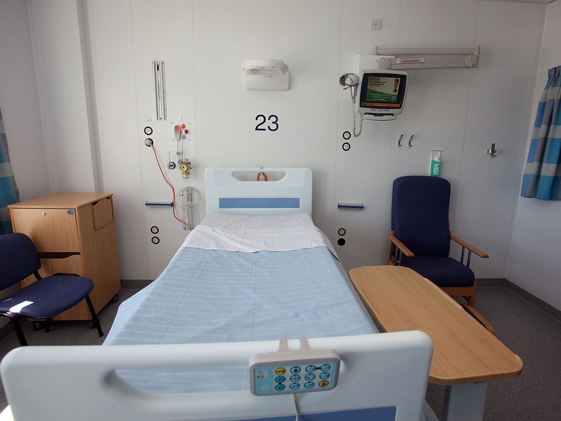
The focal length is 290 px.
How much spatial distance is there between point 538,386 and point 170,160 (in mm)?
3152

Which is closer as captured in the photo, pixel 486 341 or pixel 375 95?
pixel 486 341

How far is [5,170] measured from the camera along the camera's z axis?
2170 millimetres

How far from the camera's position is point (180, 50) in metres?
2.51

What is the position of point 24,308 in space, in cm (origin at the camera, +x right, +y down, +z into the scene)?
(-150, 58, 176)

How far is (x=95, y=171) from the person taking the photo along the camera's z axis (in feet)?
8.85

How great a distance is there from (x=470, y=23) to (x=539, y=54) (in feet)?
2.38

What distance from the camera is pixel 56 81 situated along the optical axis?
2516 mm

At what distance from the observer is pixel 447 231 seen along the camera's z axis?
2612 millimetres

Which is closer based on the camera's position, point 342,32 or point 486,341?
point 486,341

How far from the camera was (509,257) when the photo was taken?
9.67 ft

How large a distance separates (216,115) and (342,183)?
1.32 m

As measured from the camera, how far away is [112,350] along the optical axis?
62 centimetres

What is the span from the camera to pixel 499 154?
2.76 meters

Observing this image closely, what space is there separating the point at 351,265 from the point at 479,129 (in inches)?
69.8

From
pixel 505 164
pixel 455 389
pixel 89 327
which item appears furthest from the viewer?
pixel 505 164

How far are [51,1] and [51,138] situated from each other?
1099mm

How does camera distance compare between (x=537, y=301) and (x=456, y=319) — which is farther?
(x=537, y=301)

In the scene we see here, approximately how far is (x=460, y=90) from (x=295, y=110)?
1526mm

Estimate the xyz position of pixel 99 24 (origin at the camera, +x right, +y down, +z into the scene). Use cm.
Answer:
(-153, -158, 248)

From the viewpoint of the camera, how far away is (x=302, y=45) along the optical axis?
2.52 metres

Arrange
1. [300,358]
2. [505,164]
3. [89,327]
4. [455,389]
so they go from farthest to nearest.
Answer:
[505,164] → [89,327] → [455,389] → [300,358]

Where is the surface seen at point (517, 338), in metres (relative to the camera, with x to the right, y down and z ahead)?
(1.81, 0.98, 2.21)
